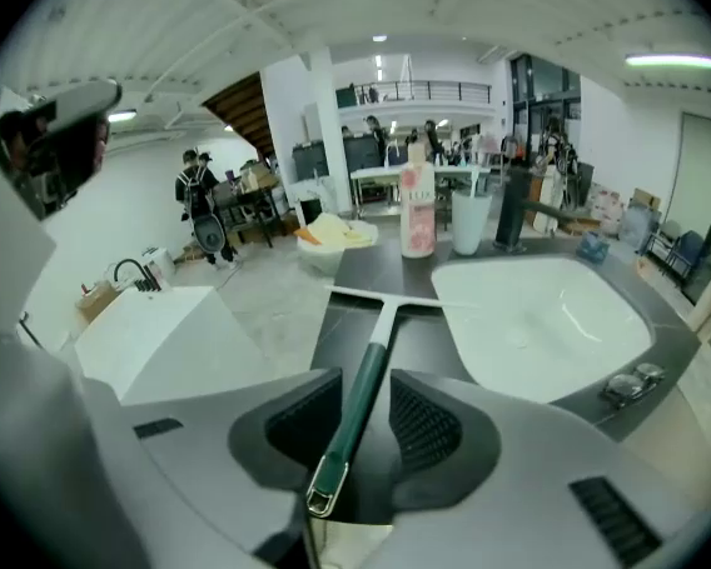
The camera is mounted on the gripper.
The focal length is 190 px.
How far away from the viewer does the surface at [520, 271] sit, in millimetres? Digits only. -> 313
How far away from the viewer does the surface at [409, 185] sit, in millimetres? Digits only. -> 311
How far away from the viewer does the surface at [259, 181] sit, in millimetres? Digits only. -> 2498
How far away from the viewer does the surface at [462, 259] sit, in millimetres? Digits only. -> 366
How far away from the viewer does the surface at [426, 288] sit, in millimetres? Digits only. -> 314
How far away from the viewer does the surface at [322, 140] sit, in millimetres? Digits only. -> 2350
